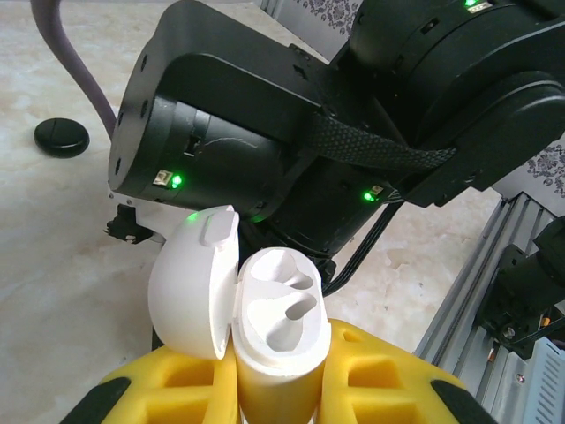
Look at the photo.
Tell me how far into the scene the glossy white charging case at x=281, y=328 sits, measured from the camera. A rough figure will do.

roughly 74 mm

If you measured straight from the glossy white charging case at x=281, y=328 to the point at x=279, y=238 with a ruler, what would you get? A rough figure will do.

roughly 98 mm

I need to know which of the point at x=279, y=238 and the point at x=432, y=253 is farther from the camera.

the point at x=432, y=253

